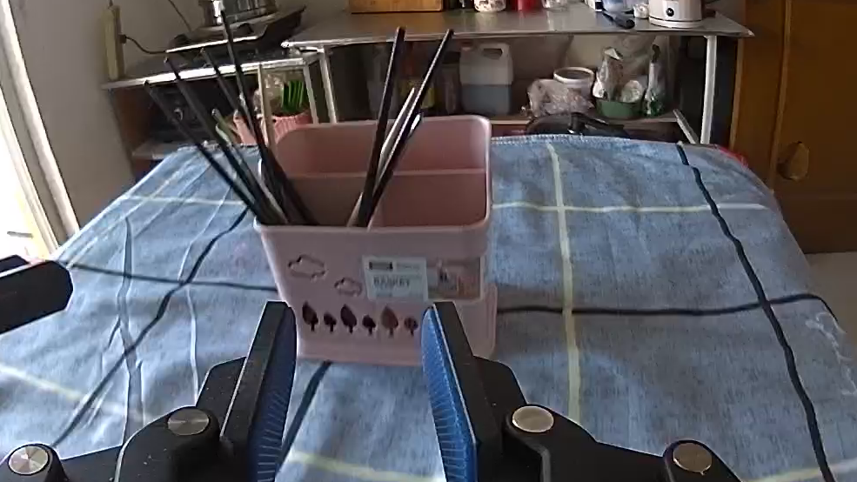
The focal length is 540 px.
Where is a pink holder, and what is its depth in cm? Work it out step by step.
Pixel: (356, 290)
Endpoints: (263, 246), (488, 238)
Size in pixels = √((488 − 263)² + (246 − 238)²) = 225 px
True size ≈ 14.0 cm
Depth = focal length × true size ÷ size in pixels = 540 × 14.0 ÷ 225 = 33.6 cm
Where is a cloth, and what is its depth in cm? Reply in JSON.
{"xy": [651, 329], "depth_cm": 33.0}
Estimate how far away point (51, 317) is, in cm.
44.6
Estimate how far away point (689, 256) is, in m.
0.387
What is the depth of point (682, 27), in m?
1.052
